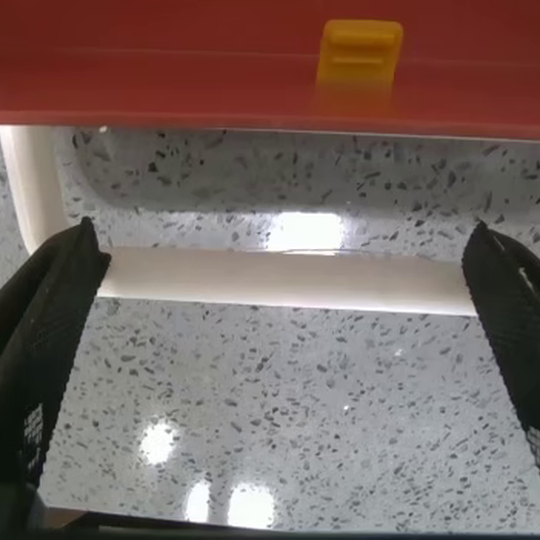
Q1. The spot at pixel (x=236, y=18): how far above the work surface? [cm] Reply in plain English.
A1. It's 0.0cm up.

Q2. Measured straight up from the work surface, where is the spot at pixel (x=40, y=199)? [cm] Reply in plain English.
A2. It's 3.4cm up.

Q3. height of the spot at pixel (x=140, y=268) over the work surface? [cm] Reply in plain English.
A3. It's 3.4cm up.

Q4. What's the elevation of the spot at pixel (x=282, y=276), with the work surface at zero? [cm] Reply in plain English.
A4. It's 3.5cm up.

